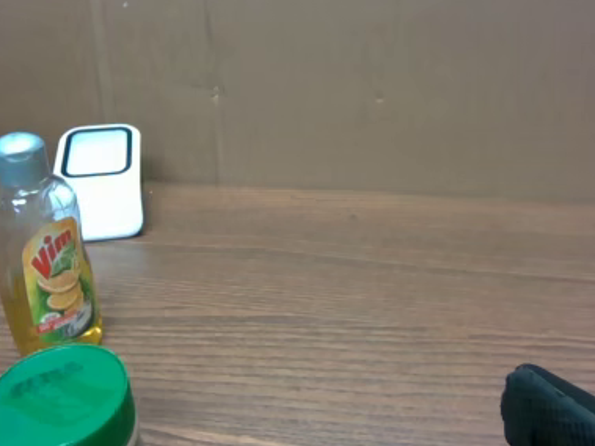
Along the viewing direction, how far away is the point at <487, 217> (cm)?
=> 57.5
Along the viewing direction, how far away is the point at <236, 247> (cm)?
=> 51.2
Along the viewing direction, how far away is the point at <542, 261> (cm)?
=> 49.5
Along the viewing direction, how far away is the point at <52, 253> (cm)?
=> 31.9
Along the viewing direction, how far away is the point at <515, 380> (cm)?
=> 9.6
